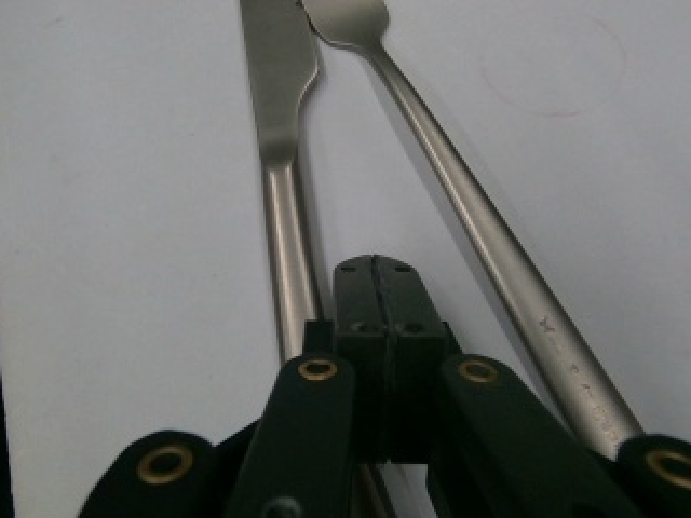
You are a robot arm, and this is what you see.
The camera is separated from the point at (178, 361) by 11.4 centimetres.
A straight line from the fork handle located at (450, 184) to the knife handle located at (288, 223) would be 4.3 centimetres long.
The camera is separated from the knife handle located at (288, 223) by 12.2 centimetres.
Looking at the point at (150, 450) and the point at (201, 96), what sits nearer the lens is the point at (150, 450).
The distance from the point at (137, 342) to the point at (169, 378) is 1.3 centimetres.
The distance from the camera to the fork handle located at (450, 184) comes out to 12.2 centimetres.
